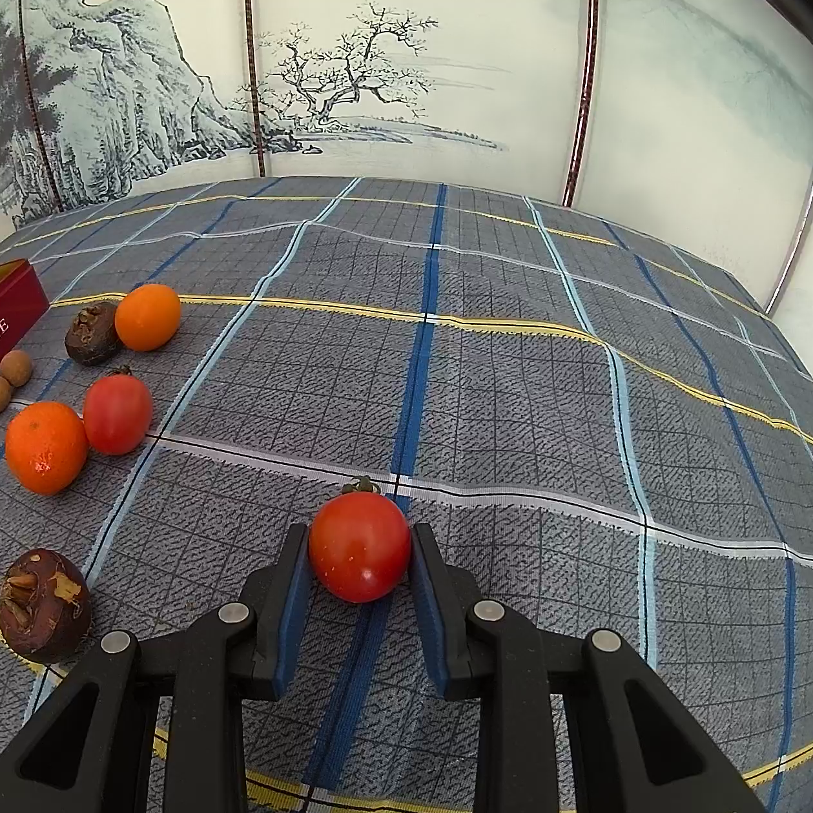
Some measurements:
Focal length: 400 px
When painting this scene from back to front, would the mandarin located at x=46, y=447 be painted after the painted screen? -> yes
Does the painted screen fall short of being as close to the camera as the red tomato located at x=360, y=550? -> yes
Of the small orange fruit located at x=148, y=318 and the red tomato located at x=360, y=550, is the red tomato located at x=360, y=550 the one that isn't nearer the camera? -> no
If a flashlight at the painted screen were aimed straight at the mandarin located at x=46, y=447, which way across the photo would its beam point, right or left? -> left
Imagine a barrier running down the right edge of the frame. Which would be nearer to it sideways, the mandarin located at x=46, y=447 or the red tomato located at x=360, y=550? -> the red tomato
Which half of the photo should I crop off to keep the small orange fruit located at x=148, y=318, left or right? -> right
